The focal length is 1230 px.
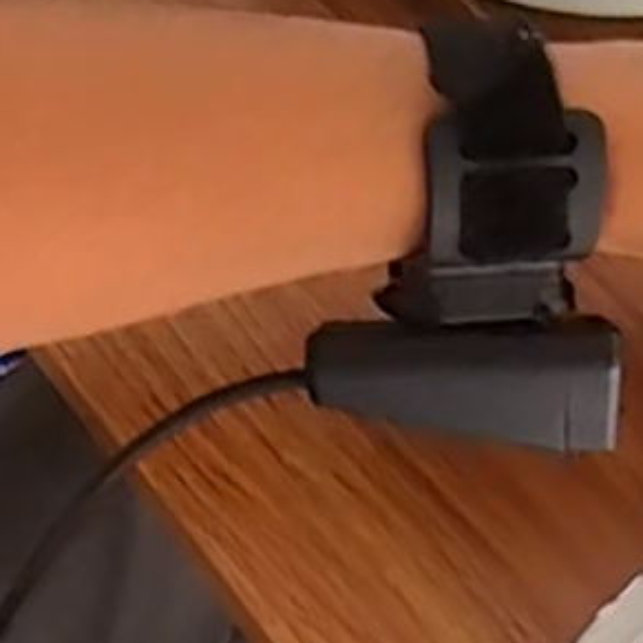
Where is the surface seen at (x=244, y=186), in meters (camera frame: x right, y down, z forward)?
(-0.014, -0.025, 0.225)

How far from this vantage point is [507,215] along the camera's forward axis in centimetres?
24.0

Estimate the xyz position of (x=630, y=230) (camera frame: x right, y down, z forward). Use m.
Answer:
(0.063, -0.019, 0.250)

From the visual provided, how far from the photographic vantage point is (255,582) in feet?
1.01

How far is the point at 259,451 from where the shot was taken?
0.33 metres

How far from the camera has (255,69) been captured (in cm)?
23.0

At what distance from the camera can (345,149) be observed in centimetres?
22.8

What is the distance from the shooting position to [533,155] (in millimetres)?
236

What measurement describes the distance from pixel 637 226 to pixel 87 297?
11.2 cm

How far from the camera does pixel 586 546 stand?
32.3 centimetres

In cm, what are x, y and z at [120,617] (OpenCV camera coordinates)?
(-8.3, 12.1, 51.2)

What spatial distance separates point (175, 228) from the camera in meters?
0.23

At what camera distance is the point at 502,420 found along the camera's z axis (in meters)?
0.28
